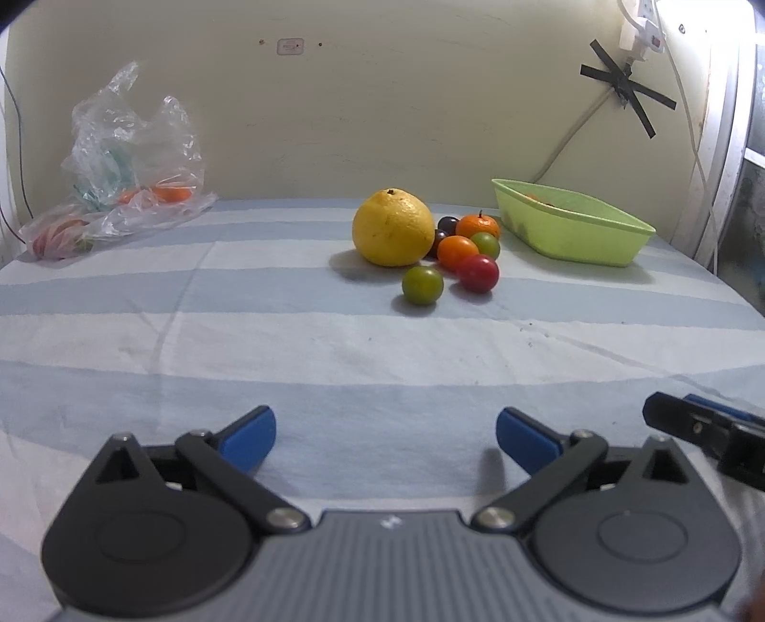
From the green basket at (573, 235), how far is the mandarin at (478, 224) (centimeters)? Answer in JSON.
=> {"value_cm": 10}
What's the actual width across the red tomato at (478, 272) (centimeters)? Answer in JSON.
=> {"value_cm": 3}
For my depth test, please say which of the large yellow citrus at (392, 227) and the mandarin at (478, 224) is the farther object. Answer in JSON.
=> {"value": "mandarin"}
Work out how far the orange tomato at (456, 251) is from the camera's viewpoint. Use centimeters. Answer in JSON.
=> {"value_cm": 27}
